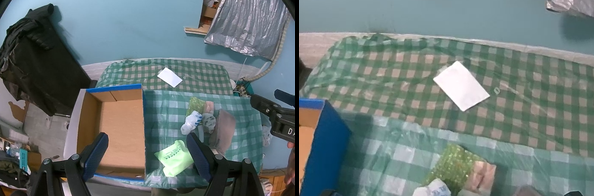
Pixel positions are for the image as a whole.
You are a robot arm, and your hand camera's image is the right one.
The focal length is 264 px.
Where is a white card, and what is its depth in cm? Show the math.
Position in the image: (461, 85)
Edge pixels: (449, 97), (473, 75)
Apparent span = sqrt((473 - 449)^2 + (97 - 75)^2) = 33 px
Real span ≈ 11.7 cm
Distance = focal length * real span / apparent span = 264 * 11.7 / 33 = 93.6 cm
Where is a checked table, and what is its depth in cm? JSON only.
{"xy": [548, 108], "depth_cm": 86.3}
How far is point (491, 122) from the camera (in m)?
0.842
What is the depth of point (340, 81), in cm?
94.5
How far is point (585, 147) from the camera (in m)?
0.780
